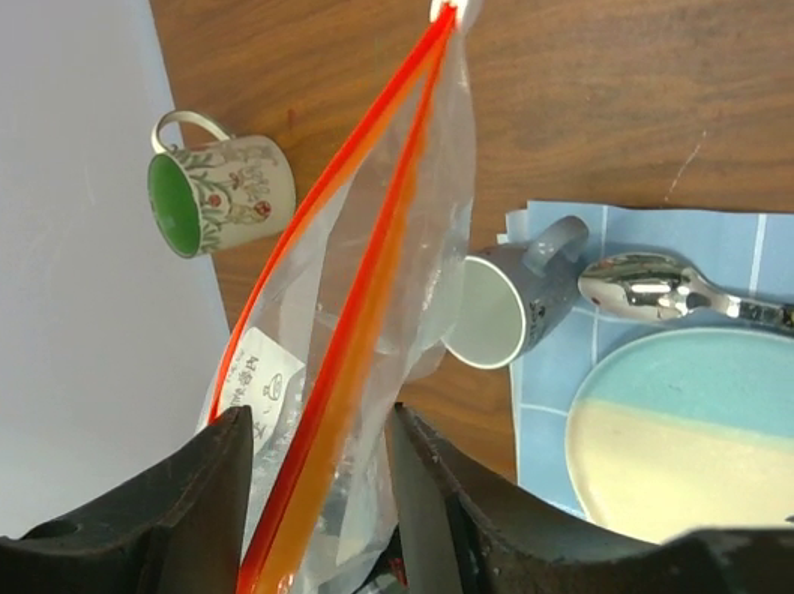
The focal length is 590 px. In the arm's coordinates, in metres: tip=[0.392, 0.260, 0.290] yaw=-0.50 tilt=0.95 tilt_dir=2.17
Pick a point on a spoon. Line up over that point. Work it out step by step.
Spoon: at (674, 288)
Spot straight below the gripper: (739, 216)
Gap right in the picture ≈ -0.014 m
Gap up in the picture ≈ -0.041 m
Picture right, in the arm's axes = (cos(yaw), sin(yaw)) = (cos(-0.50), sin(-0.50)) = (0.878, -0.479)
Picture up, in the arm's axes = (-sin(yaw), cos(yaw)) = (0.479, 0.878)
Move = gap right × picture right + gap up × picture up = -0.014 × (0.878, -0.479) + (-0.041) × (0.479, 0.878) = (-0.032, -0.029) m
Goal = tip + move = (0.392, 0.260) + (-0.032, -0.029) = (0.360, 0.231) m
Distance to move = √((-0.032)² + (-0.029)²) = 0.043 m
Already lined up (within 0.02 m)? 0.043 ≥ 0.02, so no
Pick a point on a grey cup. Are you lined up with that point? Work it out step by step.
Grey cup: at (509, 308)
Spot straight below the gripper: (739, 216)
Gap right in the picture ≈ -0.074 m
Gap up in the picture ≈ -0.055 m
Picture right, in the arm's axes = (cos(yaw), sin(yaw)) = (cos(-0.50), sin(-0.50)) = (0.878, -0.479)
Picture up, in the arm's axes = (-sin(yaw), cos(yaw)) = (0.479, 0.878)
Move = gap right × picture right + gap up × picture up = -0.074 × (0.878, -0.479) + (-0.055) × (0.479, 0.878) = (-0.091, -0.013) m
Goal = tip + move = (0.392, 0.260) + (-0.091, -0.013) = (0.301, 0.247) m
Distance to move = √((-0.091)² + (-0.013)²) = 0.092 m
Lined up (within 0.02 m)? 0.092 ≥ 0.02, so no
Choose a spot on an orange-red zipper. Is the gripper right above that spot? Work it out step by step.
Orange-red zipper: at (365, 282)
Spot straight below the gripper: (739, 216)
Gap right in the picture ≈ -0.003 m
Gap up in the picture ≈ 0.030 m, after correcting for the viewing angle (in raw pixels, the point is below the landing spot)
Picture right, in the arm's axes = (cos(yaw), sin(yaw)) = (cos(-0.50), sin(-0.50)) = (0.878, -0.479)
Picture up, in the arm's axes = (-sin(yaw), cos(yaw)) = (0.479, 0.878)
Move = gap right × picture right + gap up × picture up = -0.003 × (0.878, -0.479) + 0.030 × (0.479, 0.878) = (0.012, 0.028) m
Goal = tip + move = (0.392, 0.260) + (0.012, 0.028) = (0.404, 0.288) m
Distance to move = √(0.012² + 0.028²) = 0.030 m
Lined up (within 0.02 m)? 0.030 ≥ 0.02, so no
